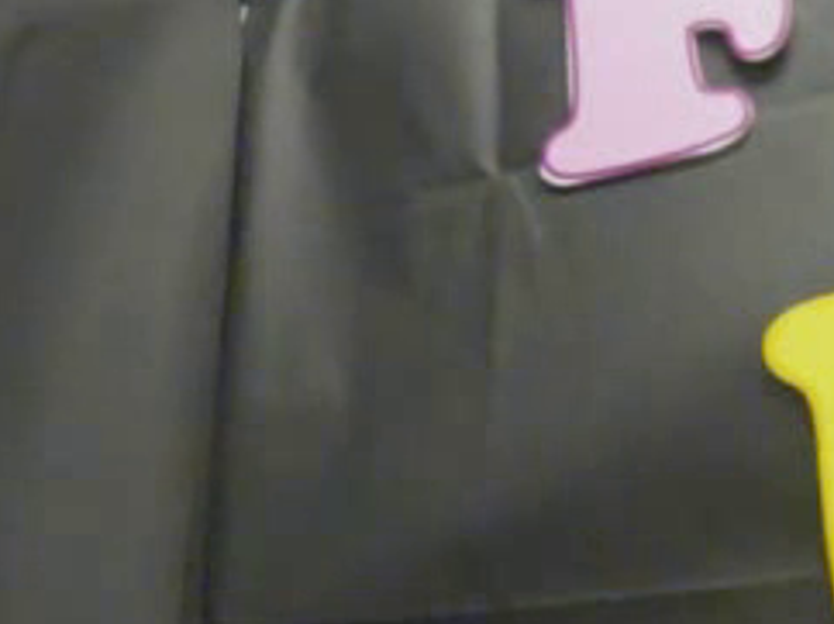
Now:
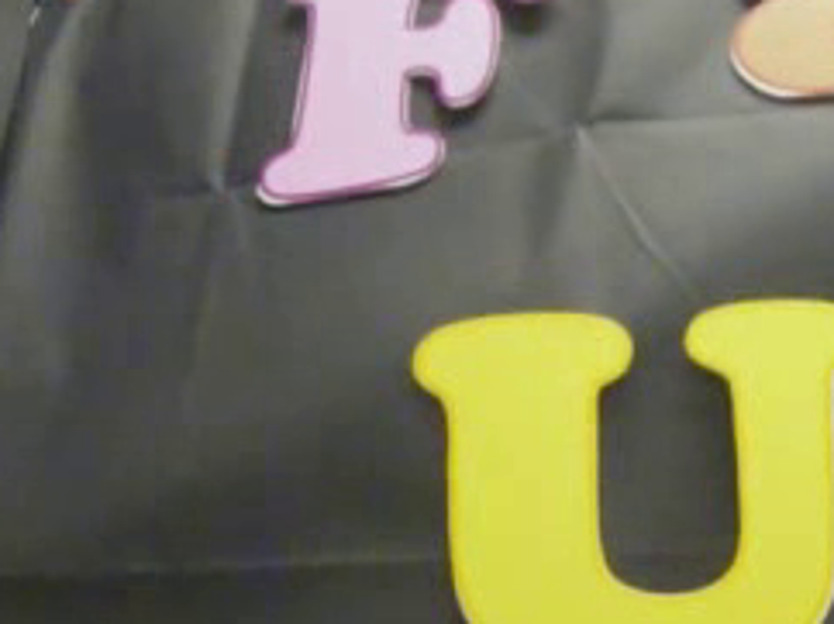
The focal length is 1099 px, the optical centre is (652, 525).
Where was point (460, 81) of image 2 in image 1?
[753, 32]
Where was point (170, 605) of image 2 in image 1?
out of view
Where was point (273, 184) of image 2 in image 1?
[560, 163]
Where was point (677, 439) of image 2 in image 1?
out of view
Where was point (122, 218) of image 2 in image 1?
[386, 217]
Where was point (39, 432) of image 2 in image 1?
[325, 460]
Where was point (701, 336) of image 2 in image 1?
out of view
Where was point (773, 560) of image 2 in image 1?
out of view
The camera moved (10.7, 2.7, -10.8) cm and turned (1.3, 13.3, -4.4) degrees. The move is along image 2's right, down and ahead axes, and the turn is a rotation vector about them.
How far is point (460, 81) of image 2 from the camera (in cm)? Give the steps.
In image 1: (753, 32)
Lens distortion: too large to triangulate
Estimated depth ≈ 98.4 cm
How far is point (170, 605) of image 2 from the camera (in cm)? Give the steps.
In image 1: out of view, so can't triangulate
Estimated depth ≈ 89.0 cm
